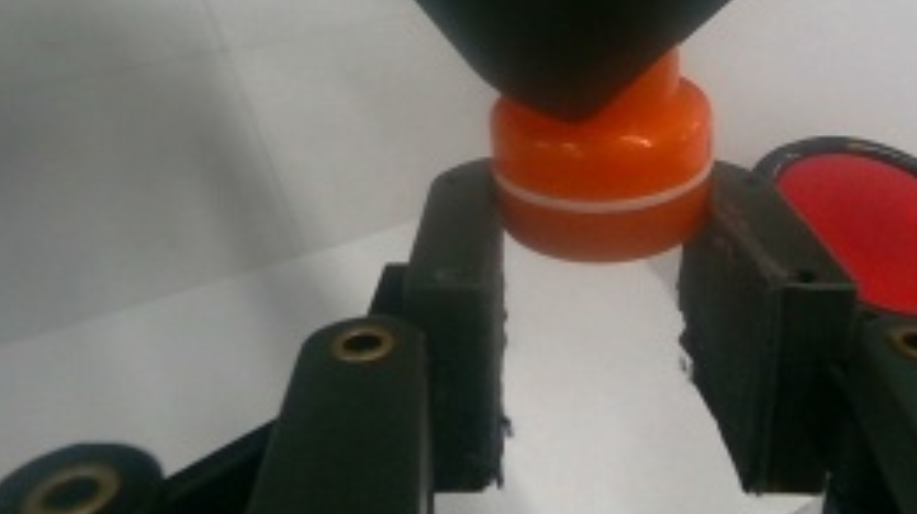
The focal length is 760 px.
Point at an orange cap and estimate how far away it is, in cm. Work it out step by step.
Pixel: (603, 176)
Edge pixels: (498, 198), (707, 141)
Span in pixels = sqrt((707 - 498)^2 + (198 - 141)^2) = 217 px
True span: about 2.3 cm
Depth = focal length * true span / span in pixels = 760 * 2.3 / 217 = 8.1 cm
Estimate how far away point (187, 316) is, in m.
0.17
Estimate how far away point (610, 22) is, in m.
0.07
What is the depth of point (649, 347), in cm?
17.7
